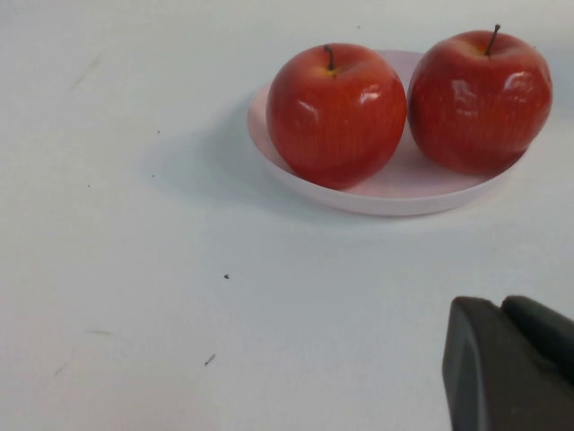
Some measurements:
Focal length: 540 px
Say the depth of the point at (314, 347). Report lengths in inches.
9.9 inches
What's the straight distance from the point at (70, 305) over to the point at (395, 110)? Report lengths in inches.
7.7 inches
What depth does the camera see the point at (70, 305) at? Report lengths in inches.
11.0 inches
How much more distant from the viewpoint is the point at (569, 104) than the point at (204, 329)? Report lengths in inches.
4.8 inches
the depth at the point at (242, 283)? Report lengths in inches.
11.1 inches
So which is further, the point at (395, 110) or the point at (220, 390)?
The point at (395, 110)
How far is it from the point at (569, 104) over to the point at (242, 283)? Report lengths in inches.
10.7 inches
